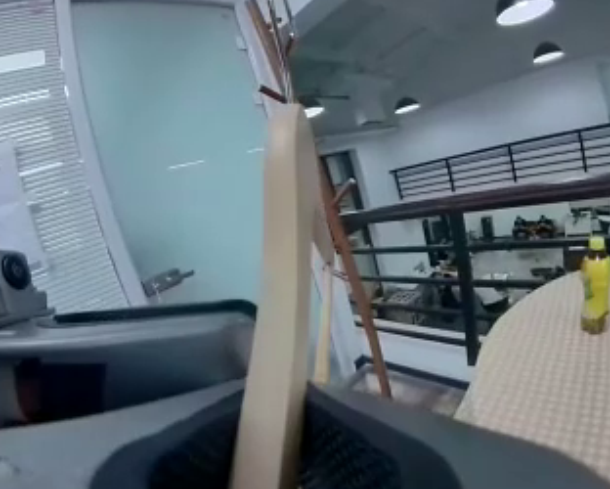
### Estimate depth: the spot at 116,49. In m, please. A rough figure will do.
about 1.03 meters

### From the camera, how far is the spot at 272,454 (m)? A rough figure will do.
about 0.07 meters

### How much extra distance from the camera does the spot at 474,94 have compared with the spot at 284,405 (m)? A rough figure will do.
about 5.85 meters

### Tell me the distance from the viewpoint to the spot at 397,18. In m, please. A rough figure will do.
about 4.14 meters

